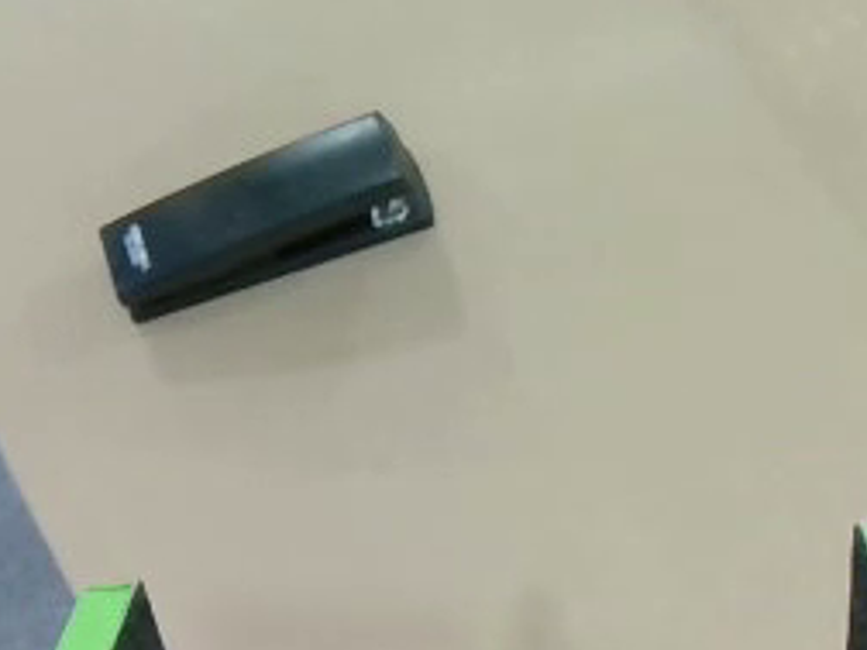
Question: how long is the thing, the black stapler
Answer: 11.5 cm.

